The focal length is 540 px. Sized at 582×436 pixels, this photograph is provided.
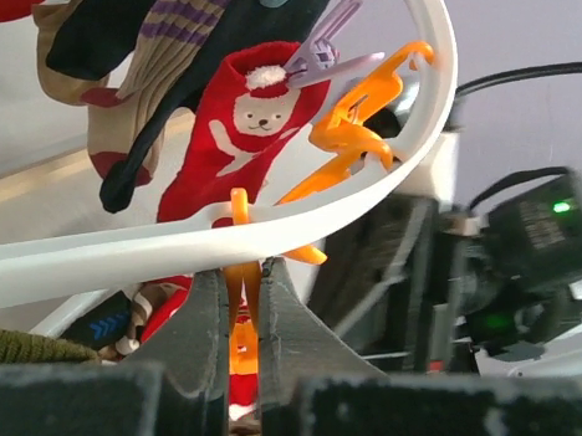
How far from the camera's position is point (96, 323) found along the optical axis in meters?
0.463

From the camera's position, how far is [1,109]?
611 mm

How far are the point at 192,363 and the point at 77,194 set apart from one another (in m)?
0.587

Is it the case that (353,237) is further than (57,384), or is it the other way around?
(353,237)

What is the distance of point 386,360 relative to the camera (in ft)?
0.908

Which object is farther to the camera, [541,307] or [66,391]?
[541,307]

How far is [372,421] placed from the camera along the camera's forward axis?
0.033 meters

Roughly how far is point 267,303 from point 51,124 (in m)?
0.619

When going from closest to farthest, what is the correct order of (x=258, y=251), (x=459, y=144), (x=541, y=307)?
(x=258, y=251), (x=541, y=307), (x=459, y=144)

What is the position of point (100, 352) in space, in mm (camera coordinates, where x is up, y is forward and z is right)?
(-118, 460, -168)

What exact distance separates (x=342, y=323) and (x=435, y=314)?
0.053m

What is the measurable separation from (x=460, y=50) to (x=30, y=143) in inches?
23.54

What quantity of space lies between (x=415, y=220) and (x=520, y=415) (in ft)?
0.776

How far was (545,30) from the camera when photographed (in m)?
0.709

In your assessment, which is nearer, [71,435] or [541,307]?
[71,435]

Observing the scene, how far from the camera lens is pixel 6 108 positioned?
0.614 m

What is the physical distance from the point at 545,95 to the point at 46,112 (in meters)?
0.663

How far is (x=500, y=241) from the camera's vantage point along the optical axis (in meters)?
0.327

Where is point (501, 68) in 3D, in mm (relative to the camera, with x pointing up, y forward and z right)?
(210, 764, 294)

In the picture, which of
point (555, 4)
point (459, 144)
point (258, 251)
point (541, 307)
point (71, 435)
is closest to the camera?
point (71, 435)

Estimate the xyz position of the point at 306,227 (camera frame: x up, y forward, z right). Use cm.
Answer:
(-0.3, 14.2, 0.4)

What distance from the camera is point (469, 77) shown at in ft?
2.601

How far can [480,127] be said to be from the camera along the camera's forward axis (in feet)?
2.698
